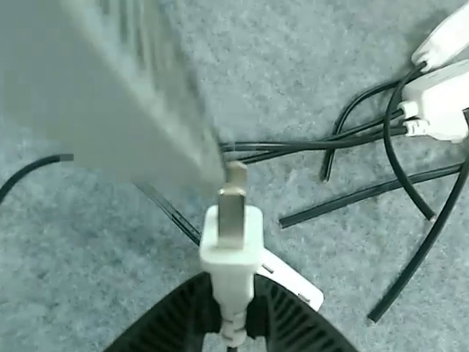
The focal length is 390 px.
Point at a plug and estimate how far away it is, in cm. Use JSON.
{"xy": [461, 28], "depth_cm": 24.5}
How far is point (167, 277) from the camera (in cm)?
18.9
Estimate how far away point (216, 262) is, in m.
0.09
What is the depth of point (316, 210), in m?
0.21
